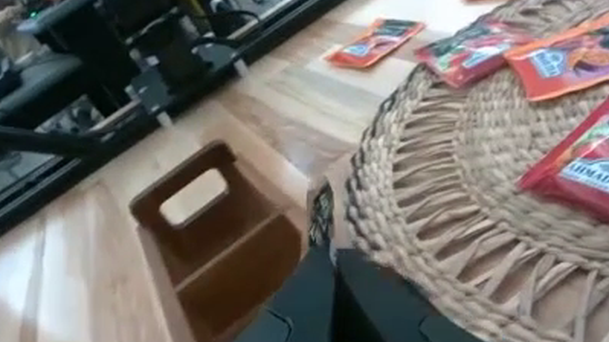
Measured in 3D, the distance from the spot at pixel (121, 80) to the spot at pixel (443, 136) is 74.7 centimeters.
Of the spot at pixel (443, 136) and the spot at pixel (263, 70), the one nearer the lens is the spot at pixel (443, 136).
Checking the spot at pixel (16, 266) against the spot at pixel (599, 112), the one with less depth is the spot at pixel (599, 112).
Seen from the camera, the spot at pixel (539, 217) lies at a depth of 22.1 centimeters.
